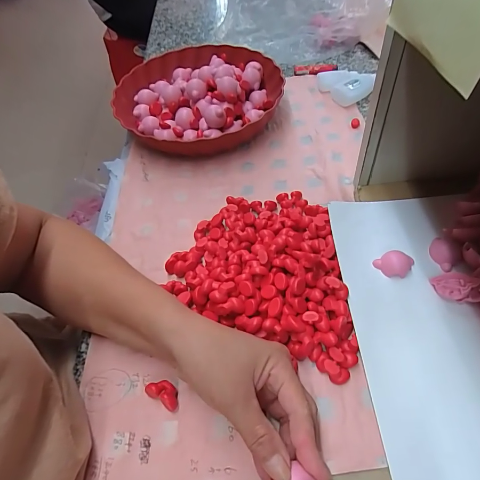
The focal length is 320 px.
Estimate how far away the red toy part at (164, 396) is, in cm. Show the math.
Edge pixels: (146, 385), (178, 408)
True size ≈ 3.3 cm
Apparent size = √((178 - 146)² + (408 - 385)²) = 39 px
Distance = focal length × true size / apparent size = 320 × 3.3 / 39 = 27.1 cm
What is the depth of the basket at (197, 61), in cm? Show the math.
Edge pixels: (111, 98), (281, 98)
True size ≈ 26.1 cm
Apparent size = 281 - 111 = 170 px
Distance = focal length × true size / apparent size = 320 × 26.1 / 170 = 49.1 cm
